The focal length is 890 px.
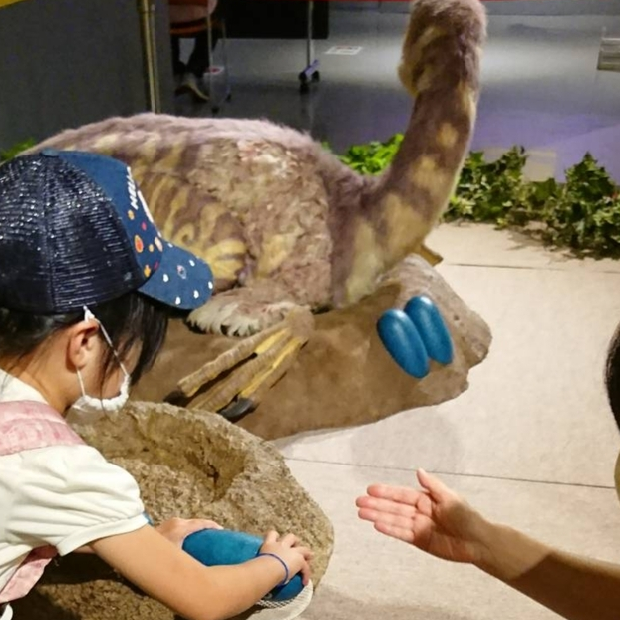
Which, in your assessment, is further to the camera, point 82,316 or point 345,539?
point 345,539

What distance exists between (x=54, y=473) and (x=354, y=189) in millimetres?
1647

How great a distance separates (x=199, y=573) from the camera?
1088 mm

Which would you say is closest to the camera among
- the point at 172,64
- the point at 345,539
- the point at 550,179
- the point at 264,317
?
the point at 345,539

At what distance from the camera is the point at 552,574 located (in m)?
1.22

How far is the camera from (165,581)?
1.05m

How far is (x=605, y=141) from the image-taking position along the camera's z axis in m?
4.52

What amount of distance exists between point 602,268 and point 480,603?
1820 millimetres

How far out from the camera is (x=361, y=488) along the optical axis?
2.07 metres

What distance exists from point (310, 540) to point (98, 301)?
73 centimetres

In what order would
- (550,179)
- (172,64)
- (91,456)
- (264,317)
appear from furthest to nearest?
(172,64), (550,179), (264,317), (91,456)

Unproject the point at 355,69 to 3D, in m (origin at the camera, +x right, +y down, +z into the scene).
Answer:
(0.28, -1.49, 5.53)

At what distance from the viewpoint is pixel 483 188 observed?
374cm

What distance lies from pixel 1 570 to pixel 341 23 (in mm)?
5541

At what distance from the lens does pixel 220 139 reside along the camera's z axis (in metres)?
2.48

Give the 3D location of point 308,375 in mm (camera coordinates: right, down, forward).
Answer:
(-4, 169, 2293)

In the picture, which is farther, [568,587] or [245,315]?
[245,315]

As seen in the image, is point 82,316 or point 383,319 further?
point 383,319

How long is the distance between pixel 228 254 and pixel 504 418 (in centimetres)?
85

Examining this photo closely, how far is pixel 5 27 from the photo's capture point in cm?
341

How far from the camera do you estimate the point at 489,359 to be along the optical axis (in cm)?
262

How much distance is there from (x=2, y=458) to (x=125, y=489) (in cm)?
14

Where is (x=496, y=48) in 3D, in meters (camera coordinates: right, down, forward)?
(1.23, -1.72, 5.84)
